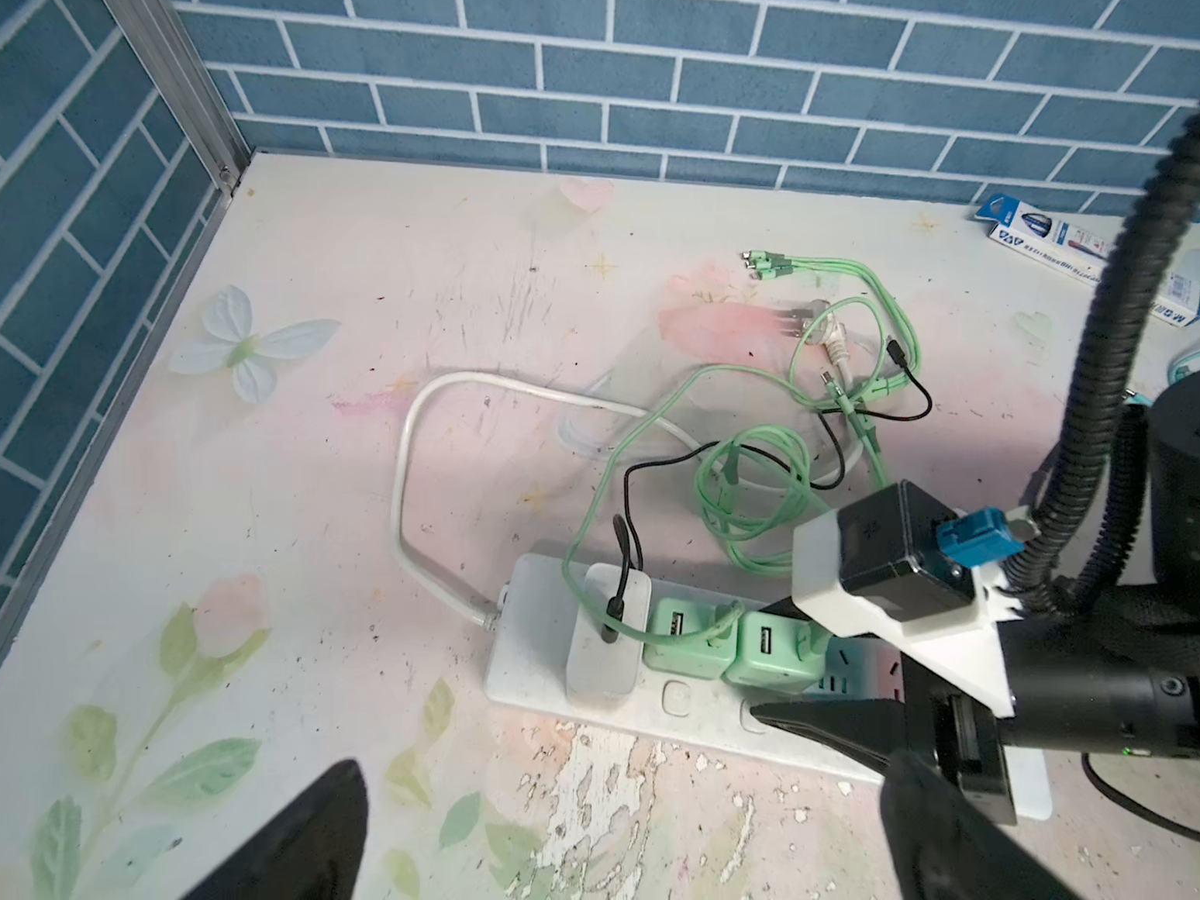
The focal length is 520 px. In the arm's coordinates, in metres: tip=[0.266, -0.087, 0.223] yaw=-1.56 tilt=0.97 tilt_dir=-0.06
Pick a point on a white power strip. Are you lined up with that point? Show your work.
White power strip: pixel (532, 669)
Spot straight below the gripper: (572, 785)
Gap right in the image ≈ -0.024 m
Gap up in the image ≈ 0.053 m
Image right, in the arm's axes = (cos(yaw), sin(yaw)) = (cos(-1.56), sin(-1.56)) = (0.011, -1.000)
Image up, in the arm's axes = (-sin(yaw), cos(yaw)) = (1.000, 0.011)
Move = gap right × image right + gap up × image up = -0.024 × (0.011, -1.000) + 0.053 × (1.000, 0.011) = (0.053, 0.025) m
Target = tip + move = (0.266, -0.087) + (0.053, 0.025) = (0.319, -0.062) m
Distance to move = √(0.053² + 0.025²) = 0.059 m
Lined up (within 0.02 m)? 0.059 ≥ 0.02, so no
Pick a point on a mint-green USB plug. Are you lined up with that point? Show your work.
Mint-green USB plug: pixel (769, 653)
Spot straight below the gripper: (572, 785)
Gap right in the image ≈ 0.089 m
Gap up in the image ≈ 0.049 m
Image right, in the arm's axes = (cos(yaw), sin(yaw)) = (cos(-1.56), sin(-1.56)) = (0.011, -1.000)
Image up, in the arm's axes = (-sin(yaw), cos(yaw)) = (1.000, 0.011)
Move = gap right × image right + gap up × image up = 0.089 × (0.011, -1.000) + 0.049 × (1.000, 0.011) = (0.050, -0.088) m
Target = tip + move = (0.266, -0.087) + (0.050, -0.088) = (0.316, -0.175) m
Distance to move = √(0.050² + (-0.088)²) = 0.101 m
Lined up (within 0.02 m)? 0.101 ≥ 0.02, so no
